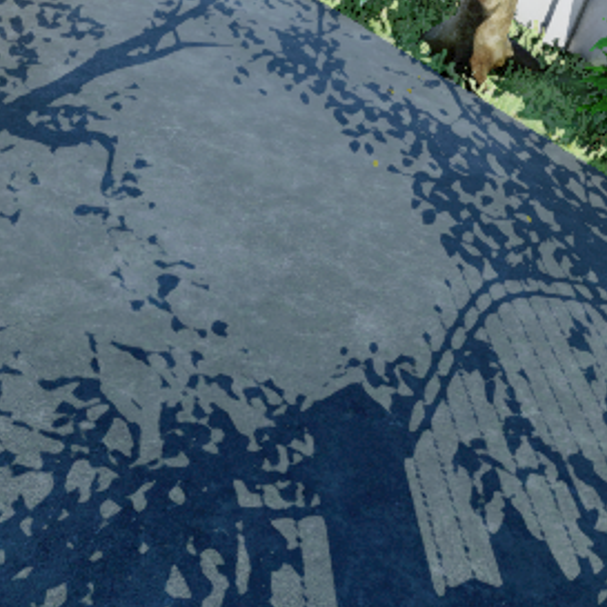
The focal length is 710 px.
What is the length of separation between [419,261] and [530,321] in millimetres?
974

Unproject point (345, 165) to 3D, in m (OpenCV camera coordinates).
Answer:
(0.41, -1.21, 6.45)

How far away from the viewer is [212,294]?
4.78 metres

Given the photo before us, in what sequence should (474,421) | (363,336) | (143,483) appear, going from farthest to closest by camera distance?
(363,336)
(474,421)
(143,483)

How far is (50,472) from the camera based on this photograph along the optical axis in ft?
11.7

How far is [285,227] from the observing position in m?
5.53

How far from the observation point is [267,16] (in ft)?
28.9

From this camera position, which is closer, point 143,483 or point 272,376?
point 143,483

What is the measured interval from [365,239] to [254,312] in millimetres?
1333

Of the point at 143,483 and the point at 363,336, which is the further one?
the point at 363,336

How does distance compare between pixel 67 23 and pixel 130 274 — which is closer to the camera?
pixel 130 274

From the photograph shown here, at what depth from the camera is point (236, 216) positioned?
5.52 m

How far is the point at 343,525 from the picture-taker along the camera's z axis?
358 cm

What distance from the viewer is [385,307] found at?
5002 millimetres

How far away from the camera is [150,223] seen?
17.2 ft

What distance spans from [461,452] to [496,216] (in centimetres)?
286

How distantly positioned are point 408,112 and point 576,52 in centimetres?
390

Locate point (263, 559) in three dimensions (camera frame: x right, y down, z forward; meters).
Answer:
(-0.18, 1.23, 3.37)

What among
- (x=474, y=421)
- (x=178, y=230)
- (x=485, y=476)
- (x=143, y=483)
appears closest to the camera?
(x=143, y=483)

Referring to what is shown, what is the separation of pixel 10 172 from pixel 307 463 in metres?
3.17

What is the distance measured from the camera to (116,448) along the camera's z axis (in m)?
3.73

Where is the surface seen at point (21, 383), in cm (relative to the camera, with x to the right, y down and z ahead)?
(-148, 44, 396)

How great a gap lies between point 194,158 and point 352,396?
2.73 meters
